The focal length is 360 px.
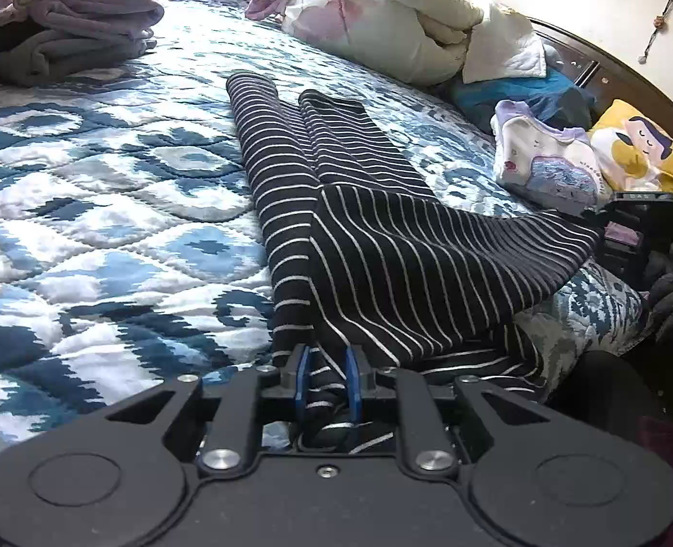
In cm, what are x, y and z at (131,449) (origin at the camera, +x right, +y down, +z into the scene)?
(-4.0, 3.5, 5.6)

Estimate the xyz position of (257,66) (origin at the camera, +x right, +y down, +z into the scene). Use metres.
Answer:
(-0.121, -0.322, 0.486)

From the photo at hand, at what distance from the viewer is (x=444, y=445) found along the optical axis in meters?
0.064

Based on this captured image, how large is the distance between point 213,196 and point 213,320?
9.8 cm

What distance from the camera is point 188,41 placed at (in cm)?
50.0

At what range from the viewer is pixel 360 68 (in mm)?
878

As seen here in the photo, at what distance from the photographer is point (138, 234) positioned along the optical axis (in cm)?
17.3

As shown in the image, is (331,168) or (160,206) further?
(331,168)

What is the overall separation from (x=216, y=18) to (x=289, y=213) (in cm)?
99.5

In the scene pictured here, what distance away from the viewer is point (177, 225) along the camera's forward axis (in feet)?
0.632

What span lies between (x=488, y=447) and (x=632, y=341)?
2.718 ft

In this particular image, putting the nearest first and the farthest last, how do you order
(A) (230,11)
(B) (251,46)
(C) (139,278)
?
1. (C) (139,278)
2. (B) (251,46)
3. (A) (230,11)

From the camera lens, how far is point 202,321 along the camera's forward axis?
0.159 m

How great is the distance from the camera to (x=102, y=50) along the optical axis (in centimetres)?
29.3

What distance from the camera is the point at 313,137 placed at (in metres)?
0.320

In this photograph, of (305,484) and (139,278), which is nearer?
(305,484)

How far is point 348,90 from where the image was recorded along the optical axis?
59.6cm

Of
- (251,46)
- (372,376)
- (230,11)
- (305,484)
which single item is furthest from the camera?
(230,11)

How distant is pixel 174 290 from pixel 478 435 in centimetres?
14.6

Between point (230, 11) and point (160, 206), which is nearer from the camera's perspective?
point (160, 206)

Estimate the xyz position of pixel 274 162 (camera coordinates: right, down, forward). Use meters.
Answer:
(-0.043, -0.077, 0.239)

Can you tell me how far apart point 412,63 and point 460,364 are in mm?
1004

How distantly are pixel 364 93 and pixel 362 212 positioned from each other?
513 millimetres
